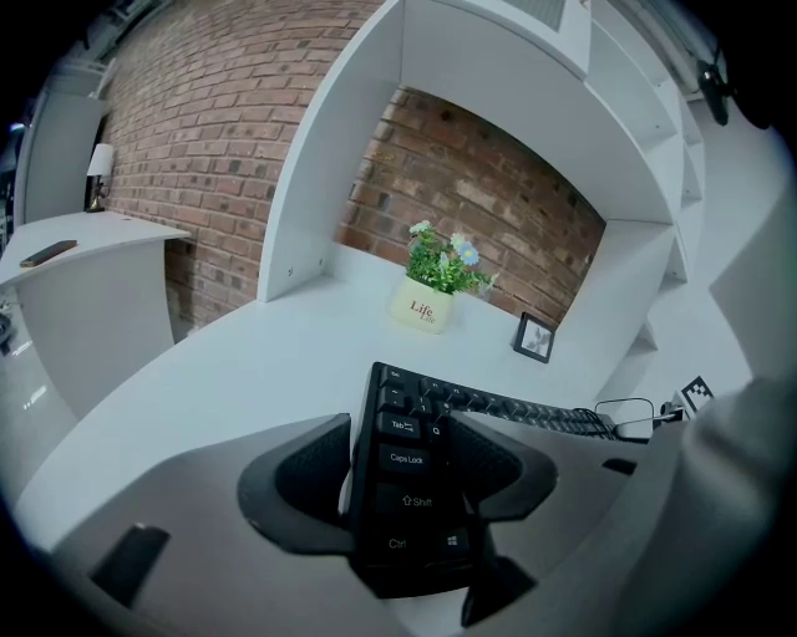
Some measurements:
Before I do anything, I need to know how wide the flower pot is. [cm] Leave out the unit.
7.1

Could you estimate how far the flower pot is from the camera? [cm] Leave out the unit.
31.5

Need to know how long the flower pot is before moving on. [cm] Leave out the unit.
10.9

